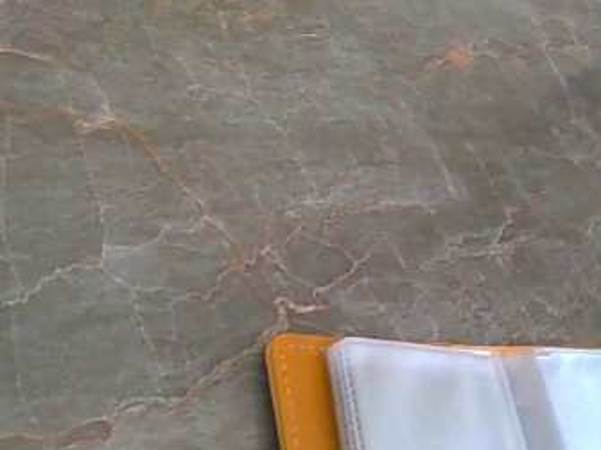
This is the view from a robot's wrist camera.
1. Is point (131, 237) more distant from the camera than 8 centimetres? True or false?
True
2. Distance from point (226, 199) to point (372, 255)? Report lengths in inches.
roughly 1.8 inches
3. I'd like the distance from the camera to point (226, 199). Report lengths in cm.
18.9 centimetres from the camera.
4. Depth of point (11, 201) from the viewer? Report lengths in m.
About 0.159 metres from the camera.
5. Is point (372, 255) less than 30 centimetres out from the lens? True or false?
True
